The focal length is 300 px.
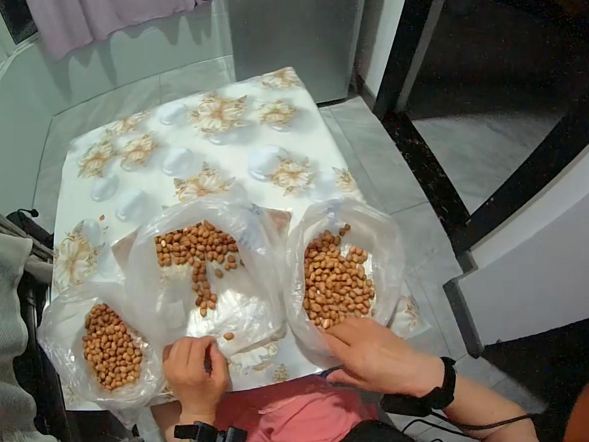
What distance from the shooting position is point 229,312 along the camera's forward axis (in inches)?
16.61

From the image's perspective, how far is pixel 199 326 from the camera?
41.0cm

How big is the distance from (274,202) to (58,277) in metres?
0.445

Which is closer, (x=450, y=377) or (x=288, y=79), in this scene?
(x=450, y=377)

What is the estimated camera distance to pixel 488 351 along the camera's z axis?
792 millimetres

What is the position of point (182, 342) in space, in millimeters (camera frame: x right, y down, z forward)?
(-150, 161, 358)

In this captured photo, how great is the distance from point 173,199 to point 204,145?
12.9cm

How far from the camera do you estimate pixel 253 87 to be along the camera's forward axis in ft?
2.137

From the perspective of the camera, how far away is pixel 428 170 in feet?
4.090

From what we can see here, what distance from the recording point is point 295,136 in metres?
0.585

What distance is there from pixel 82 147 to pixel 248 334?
1.925ft

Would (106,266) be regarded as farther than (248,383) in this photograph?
Yes

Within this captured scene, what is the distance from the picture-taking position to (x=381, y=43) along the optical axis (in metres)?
1.097

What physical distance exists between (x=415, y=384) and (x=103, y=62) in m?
2.054

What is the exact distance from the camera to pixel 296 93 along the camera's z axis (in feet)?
2.112

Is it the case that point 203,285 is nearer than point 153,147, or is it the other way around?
point 203,285

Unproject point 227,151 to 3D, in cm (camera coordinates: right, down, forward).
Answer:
(-13.0, -13.4, 56.4)

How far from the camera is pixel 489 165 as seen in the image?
1.241 metres

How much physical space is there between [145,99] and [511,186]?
1.854 m

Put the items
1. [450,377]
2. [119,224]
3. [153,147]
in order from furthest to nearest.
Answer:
1. [153,147]
2. [119,224]
3. [450,377]

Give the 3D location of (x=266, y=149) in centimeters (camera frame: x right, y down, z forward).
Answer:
(-5.3, -13.7, 56.9)

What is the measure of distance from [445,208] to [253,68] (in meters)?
0.993

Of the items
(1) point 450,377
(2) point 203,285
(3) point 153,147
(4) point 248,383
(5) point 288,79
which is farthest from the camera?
(5) point 288,79
